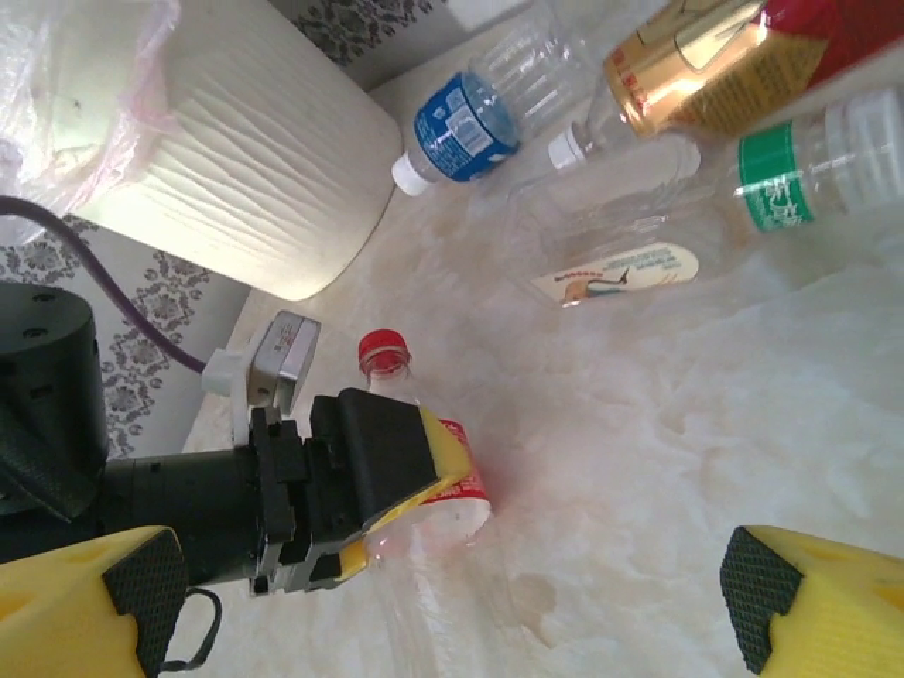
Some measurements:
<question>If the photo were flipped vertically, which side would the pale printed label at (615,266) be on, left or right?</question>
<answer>right</answer>
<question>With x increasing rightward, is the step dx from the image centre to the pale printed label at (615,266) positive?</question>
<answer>yes</answer>
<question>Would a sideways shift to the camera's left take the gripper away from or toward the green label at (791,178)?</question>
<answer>away from</answer>
